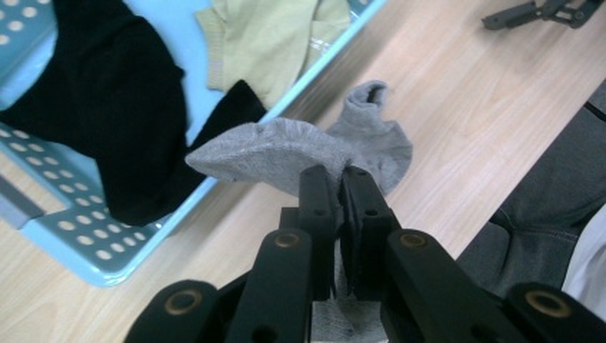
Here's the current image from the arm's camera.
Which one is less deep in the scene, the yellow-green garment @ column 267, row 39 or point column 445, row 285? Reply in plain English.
I'd say point column 445, row 285.
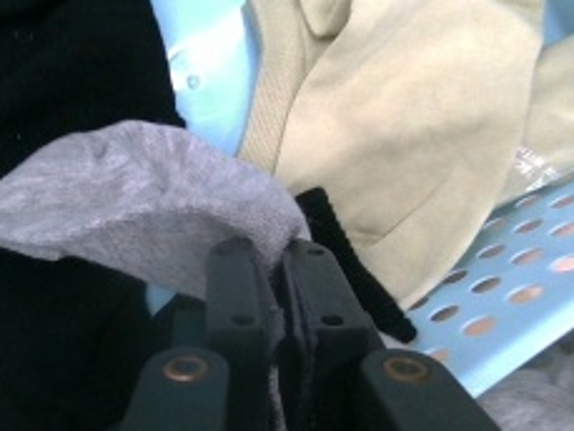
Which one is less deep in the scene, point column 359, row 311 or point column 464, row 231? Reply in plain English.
I'd say point column 359, row 311.
